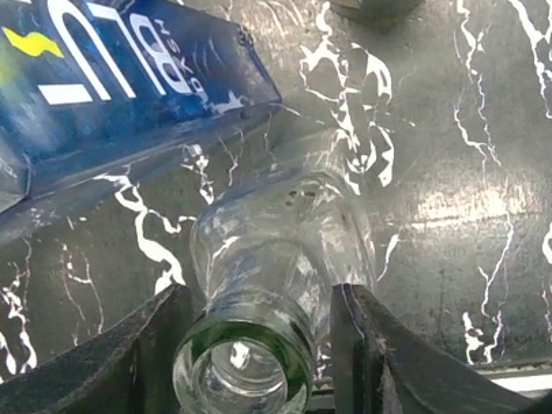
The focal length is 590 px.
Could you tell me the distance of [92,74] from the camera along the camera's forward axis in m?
0.14

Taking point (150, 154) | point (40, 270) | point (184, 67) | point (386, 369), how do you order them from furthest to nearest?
point (40, 270)
point (184, 67)
point (150, 154)
point (386, 369)

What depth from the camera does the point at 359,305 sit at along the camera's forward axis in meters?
0.12

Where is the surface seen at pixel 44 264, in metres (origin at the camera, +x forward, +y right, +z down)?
(0.417, -0.162, 0.041)

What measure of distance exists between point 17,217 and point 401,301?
30.2 centimetres

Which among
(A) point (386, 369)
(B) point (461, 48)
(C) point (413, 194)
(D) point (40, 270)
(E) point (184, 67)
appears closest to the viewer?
(A) point (386, 369)

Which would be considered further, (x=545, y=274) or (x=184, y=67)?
(x=545, y=274)

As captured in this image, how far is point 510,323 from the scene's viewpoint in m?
0.37

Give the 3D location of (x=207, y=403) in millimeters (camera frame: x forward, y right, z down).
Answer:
(127, -15, 43)

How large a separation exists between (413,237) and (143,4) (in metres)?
0.23

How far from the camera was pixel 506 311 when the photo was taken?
0.37 meters

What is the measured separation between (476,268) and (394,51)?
0.472 feet

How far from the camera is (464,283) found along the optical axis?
37.2 cm

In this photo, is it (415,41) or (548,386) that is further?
(548,386)

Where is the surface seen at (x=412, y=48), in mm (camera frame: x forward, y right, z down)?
(346, 80, -93)

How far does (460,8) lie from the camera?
0.34 m

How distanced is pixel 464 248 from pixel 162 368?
0.29 m

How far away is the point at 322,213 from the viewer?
19.9cm

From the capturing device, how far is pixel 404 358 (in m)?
0.09

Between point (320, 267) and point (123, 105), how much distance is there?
0.07 metres

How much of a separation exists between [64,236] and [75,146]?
0.31m

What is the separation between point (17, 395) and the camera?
0.08 metres
